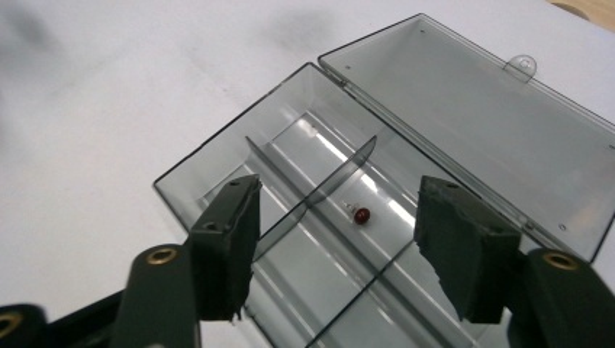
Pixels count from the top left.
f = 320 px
spatial distance the box located at [218, 155] to the spot at [103, 51] (m): 0.195
the spot at [177, 64] ↔ the spot at [261, 328] distance (m): 0.226
the box located at [218, 155] range from camera (m): 0.201
farther from lens, the spot at [261, 328] or the spot at [177, 64]: spot at [177, 64]
